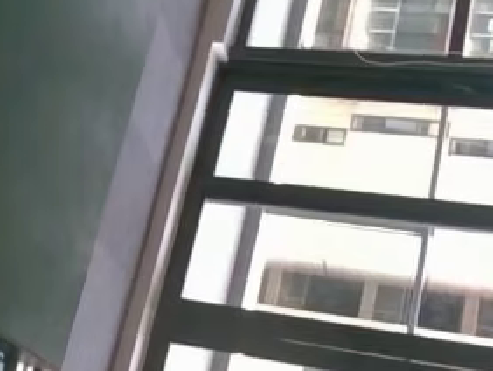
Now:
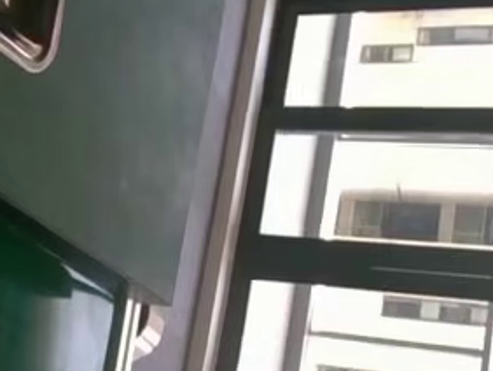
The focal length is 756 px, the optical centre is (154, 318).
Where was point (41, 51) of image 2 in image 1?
out of view
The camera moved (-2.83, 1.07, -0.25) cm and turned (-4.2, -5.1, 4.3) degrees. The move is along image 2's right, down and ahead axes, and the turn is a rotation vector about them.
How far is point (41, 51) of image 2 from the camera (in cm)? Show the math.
Match in image 1: out of view, so can't triangulate
Estimated depth ≈ 25.5 cm
